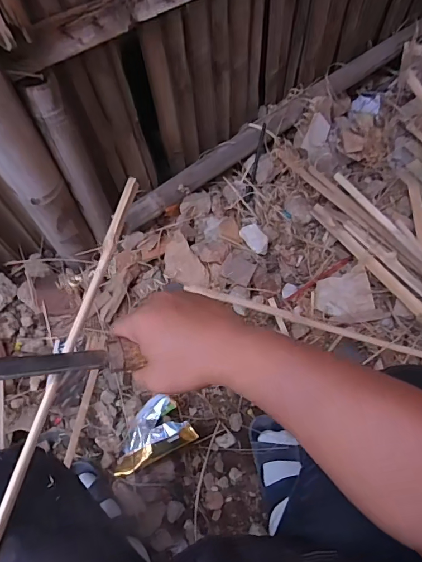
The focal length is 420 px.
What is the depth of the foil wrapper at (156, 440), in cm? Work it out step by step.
Opposite edges: (113, 473), (195, 430)
Actual size ~ 15.7 cm
Size in the image = sqrt((195 - 113)**2 + (473 - 430)**2) = 93 px
Distance = focal length * actual size / size in the image = 420 * 15.7 / 93 = 70.9 cm
